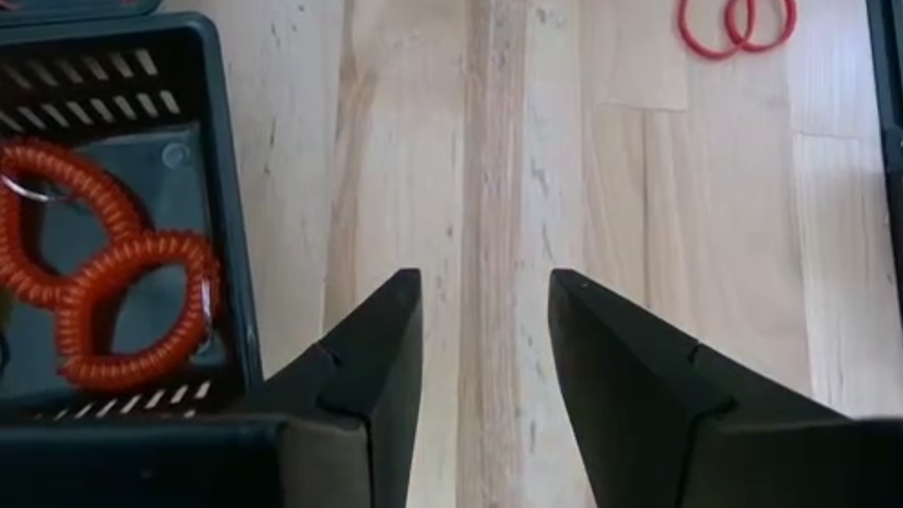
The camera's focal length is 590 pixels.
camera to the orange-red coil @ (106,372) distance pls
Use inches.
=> In this image, the depth of the orange-red coil @ (106,372) is roughly 7.0 in.
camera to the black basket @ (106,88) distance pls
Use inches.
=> In this image, the depth of the black basket @ (106,88) is roughly 6.9 in.
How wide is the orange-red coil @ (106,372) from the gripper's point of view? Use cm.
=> The real width of the orange-red coil @ (106,372) is roughly 4.5 cm.
